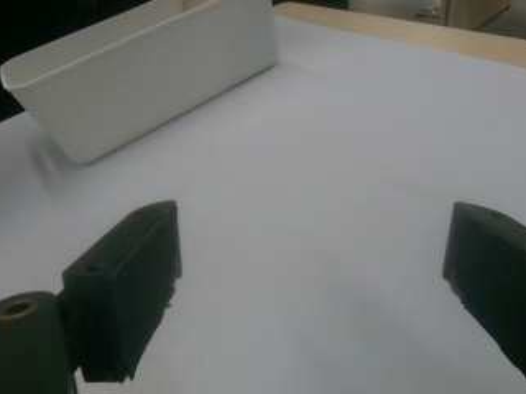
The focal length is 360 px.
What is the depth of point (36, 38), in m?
0.519
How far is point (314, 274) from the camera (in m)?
0.222
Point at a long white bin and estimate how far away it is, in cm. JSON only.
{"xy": [102, 84], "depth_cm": 33.0}
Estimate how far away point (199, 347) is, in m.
0.205
